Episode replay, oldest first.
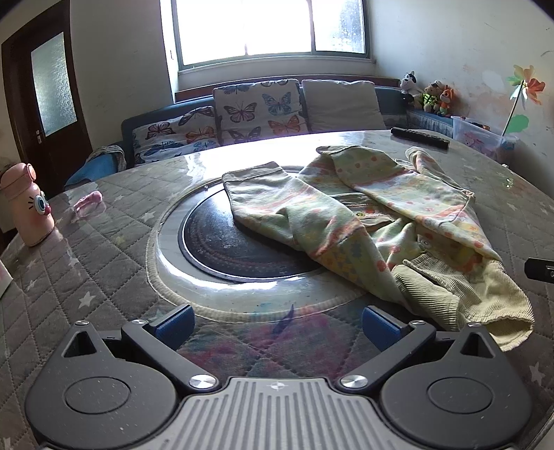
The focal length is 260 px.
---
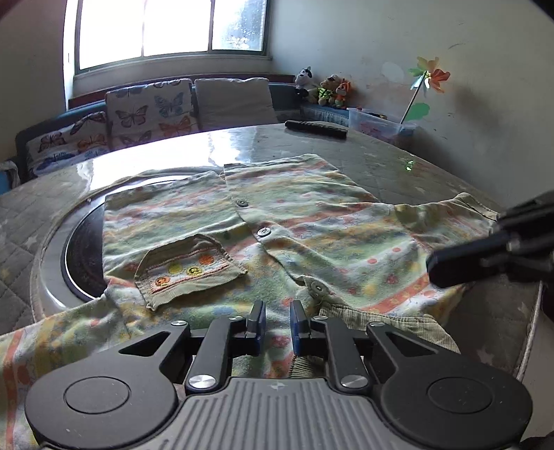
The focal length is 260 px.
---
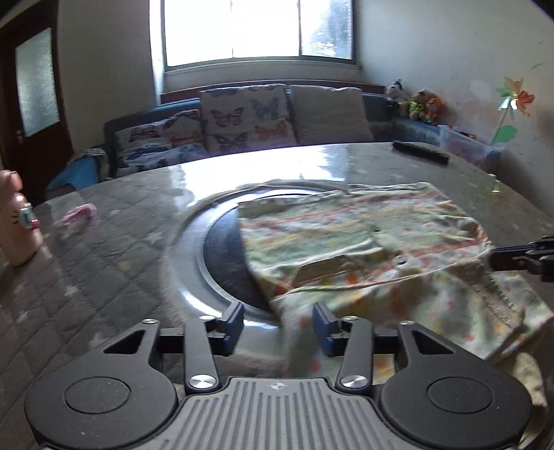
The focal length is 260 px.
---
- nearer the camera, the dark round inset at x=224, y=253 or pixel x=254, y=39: The dark round inset at x=224, y=253
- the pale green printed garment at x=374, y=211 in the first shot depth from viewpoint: 308 mm
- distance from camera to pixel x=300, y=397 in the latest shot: 50 mm
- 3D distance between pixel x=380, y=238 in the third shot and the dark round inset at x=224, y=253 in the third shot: 187 mm
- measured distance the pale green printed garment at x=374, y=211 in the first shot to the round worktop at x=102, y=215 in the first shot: 433 mm
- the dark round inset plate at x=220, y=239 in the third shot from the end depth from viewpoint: 298 mm
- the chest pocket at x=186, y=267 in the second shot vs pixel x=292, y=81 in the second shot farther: Pixel x=292, y=81 in the second shot
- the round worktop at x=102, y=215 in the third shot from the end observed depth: 382 mm
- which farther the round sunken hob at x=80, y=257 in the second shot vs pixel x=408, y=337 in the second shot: The round sunken hob at x=80, y=257 in the second shot
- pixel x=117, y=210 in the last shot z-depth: 393 mm
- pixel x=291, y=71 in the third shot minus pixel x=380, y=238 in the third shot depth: 2042 mm
